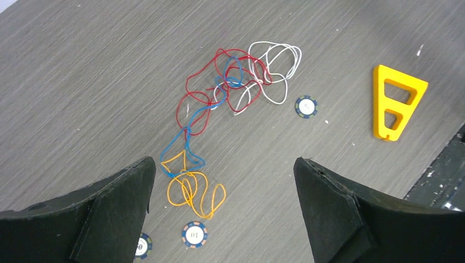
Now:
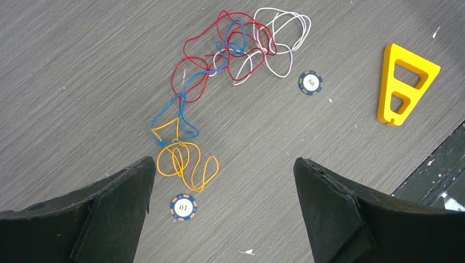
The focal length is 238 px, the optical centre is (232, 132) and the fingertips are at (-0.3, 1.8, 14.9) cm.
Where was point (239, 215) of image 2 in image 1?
[249, 238]
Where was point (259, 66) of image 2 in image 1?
[257, 95]
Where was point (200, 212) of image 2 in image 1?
[211, 239]
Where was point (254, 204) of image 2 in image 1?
[262, 227]
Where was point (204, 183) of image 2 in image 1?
[213, 210]
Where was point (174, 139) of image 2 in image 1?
[182, 170]
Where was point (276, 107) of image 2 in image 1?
[275, 132]
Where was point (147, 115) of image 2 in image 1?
[155, 149]
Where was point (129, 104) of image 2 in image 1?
[138, 140]
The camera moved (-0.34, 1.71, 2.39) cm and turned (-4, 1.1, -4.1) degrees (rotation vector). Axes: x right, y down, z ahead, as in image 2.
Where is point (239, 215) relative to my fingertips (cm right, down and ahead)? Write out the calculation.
Same point in image 1: (249, 238)
Lens distortion: small
With the camera's turn undone = (249, 238) rotated by (4, -1.1, 4.1) degrees = (237, 219)
Shift in y = 219 - 215 = 4 px, too small to triangulate
Depth ≈ 37.2 cm
Right of the camera = (x - centre x) × depth / focal length = (239 - 232) × 37.2 / 238 = 1.1 cm
Down from the camera = (y - centre y) × depth / focal length = (215 - 132) × 37.2 / 238 = 13.0 cm
Offset = (right, down, depth) - fingertips = (1.1, 13.0, 37.2) - (-0.3, 1.8, 14.9) = (1.4, 11.2, 22.3) cm
Between the fingers? no
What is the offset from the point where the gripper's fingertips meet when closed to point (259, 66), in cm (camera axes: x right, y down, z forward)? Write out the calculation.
Same point in image 1: (257, 95)
Lens distortion: small
With the camera's turn undone = (257, 95) rotated by (4, -1.1, 4.1) degrees = (256, 80)
Shift in y = 80 - 66 = 14 px
Pixels from centre = 80 - 132 = -52 px
Depth = (focal length × move down - pixels from centre × move ahead) / shift = (238 × 1.71 - (-52) × 2.39) / 14 = (406.98 - (-124.28)) / 14 = 531.26 / 14 = 37.9 cm
Right of the camera = (x - centre x) × depth / focal length = (259 - 232) × 37.9 / 238 = 4.3 cm
Down from the camera = (y - centre y) × depth / focal length = (66 - 132) × 37.9 / 238 = -10.5 cm
Offset = (right, down, depth) - fingertips = (4.3, -10.5, 37.9) - (-0.3, 1.8, 14.9) = (4.6, -12.3, 23.0) cm
Between the fingers? no
